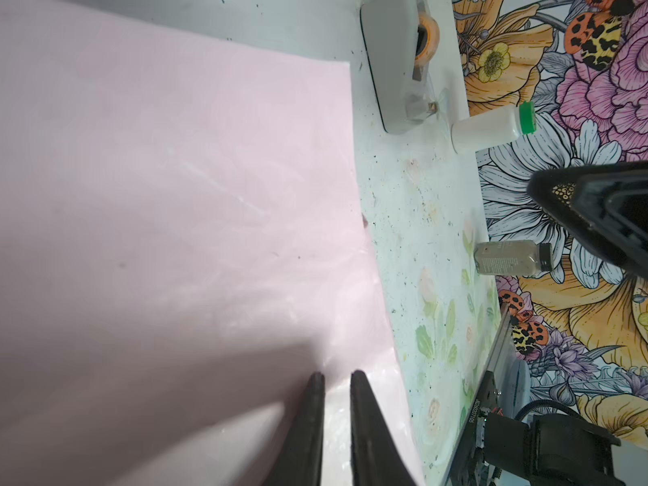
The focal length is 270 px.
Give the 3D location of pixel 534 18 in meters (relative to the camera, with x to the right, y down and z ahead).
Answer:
(0.379, -0.377, 0.455)

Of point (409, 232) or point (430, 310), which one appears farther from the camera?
point (430, 310)

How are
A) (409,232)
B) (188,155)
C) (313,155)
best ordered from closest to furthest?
(188,155) < (313,155) < (409,232)

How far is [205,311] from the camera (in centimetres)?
6.9

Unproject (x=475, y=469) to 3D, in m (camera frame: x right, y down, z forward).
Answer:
(0.206, 0.286, 0.368)

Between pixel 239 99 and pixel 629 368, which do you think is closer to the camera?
pixel 239 99

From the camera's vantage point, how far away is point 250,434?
0.077m

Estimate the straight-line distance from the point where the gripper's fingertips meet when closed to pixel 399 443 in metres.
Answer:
0.049

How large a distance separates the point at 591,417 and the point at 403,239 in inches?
26.68

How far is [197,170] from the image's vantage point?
6.6 cm

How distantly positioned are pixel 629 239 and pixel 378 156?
188mm

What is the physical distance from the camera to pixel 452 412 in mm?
357

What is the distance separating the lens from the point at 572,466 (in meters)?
0.303

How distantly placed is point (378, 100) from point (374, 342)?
23.8cm

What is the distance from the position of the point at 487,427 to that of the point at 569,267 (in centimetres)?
36.2

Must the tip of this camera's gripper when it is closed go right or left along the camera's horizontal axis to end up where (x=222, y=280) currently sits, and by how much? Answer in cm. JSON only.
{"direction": "left", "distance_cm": 3.0}

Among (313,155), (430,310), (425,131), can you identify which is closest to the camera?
(313,155)

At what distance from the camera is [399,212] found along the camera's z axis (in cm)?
29.2

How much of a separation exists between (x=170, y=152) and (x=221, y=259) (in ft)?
0.085

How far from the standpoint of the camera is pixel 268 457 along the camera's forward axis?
0.080 meters

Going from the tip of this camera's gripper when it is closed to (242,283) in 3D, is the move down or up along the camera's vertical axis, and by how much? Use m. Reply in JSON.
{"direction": "up", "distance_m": 0.038}

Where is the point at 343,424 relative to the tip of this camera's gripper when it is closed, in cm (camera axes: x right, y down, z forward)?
(0.3, 1.5, 0.8)

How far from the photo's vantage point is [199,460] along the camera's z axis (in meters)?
0.069

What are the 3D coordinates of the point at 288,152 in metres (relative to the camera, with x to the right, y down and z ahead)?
(-0.011, -0.026, 0.083)

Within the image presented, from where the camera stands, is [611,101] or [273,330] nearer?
[273,330]

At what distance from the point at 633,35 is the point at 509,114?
0.259 meters

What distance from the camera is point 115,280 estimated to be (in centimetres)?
5.6
